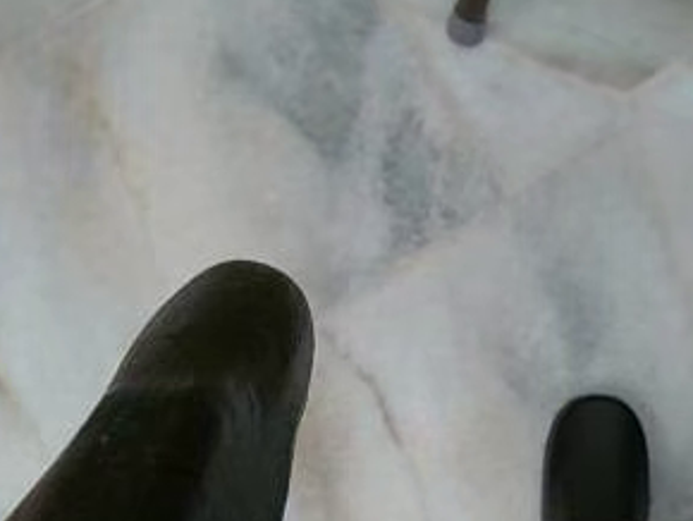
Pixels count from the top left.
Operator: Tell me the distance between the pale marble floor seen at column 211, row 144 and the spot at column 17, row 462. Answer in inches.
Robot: about 10.0 inches
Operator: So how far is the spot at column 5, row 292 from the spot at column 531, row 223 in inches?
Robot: about 14.4 inches
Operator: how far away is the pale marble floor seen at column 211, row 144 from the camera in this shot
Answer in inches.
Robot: about 27.3 inches
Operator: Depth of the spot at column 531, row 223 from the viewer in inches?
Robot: about 25.6 inches
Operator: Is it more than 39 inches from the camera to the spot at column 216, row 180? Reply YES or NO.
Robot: NO
